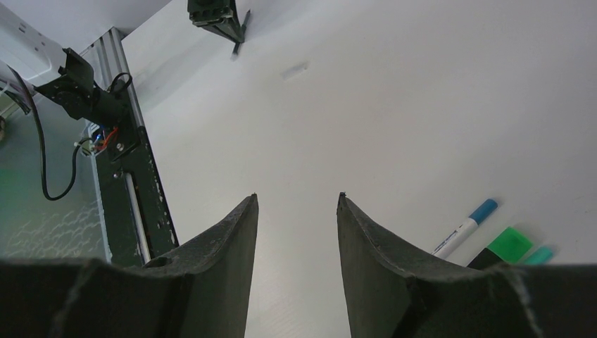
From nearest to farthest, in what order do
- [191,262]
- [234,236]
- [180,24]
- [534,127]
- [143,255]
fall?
[191,262] < [234,236] < [534,127] < [143,255] < [180,24]

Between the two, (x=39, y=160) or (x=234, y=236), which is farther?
(x=39, y=160)

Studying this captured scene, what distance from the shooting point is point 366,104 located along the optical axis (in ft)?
1.401

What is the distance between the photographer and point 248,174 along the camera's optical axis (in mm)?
457

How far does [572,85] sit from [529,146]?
87 millimetres

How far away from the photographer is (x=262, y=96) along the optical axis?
50.2cm

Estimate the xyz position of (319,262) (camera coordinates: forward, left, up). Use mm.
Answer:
(373, -22, -115)

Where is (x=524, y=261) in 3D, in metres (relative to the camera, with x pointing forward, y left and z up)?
(0.295, -0.220, -0.091)

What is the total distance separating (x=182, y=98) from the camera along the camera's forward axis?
0.574 m

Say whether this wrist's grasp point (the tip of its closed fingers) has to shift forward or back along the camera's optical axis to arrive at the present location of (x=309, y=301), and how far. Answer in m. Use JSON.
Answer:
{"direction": "forward", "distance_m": 0.211}

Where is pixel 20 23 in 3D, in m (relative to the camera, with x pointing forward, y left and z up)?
(0.430, 0.401, 0.208)

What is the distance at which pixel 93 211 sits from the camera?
1.782ft

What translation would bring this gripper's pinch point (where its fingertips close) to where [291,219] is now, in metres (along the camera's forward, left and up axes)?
(0.257, 0.012, -0.050)

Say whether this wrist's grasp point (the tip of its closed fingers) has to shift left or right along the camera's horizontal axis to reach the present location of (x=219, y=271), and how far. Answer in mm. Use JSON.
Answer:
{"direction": "left", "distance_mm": 18}

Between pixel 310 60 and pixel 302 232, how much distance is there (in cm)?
27.7

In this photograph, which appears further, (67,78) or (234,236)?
(67,78)

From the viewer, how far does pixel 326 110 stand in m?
0.448

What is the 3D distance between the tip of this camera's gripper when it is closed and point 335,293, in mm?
244

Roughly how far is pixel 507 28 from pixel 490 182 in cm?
21.5

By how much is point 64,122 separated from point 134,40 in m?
0.247

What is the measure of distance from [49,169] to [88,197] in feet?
0.551

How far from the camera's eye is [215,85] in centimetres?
55.4

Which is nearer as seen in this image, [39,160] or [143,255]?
[143,255]

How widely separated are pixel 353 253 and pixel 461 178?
0.974 feet

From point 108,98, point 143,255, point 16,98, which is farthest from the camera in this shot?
point 16,98

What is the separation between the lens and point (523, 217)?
1.027ft

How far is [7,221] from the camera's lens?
0.629 m
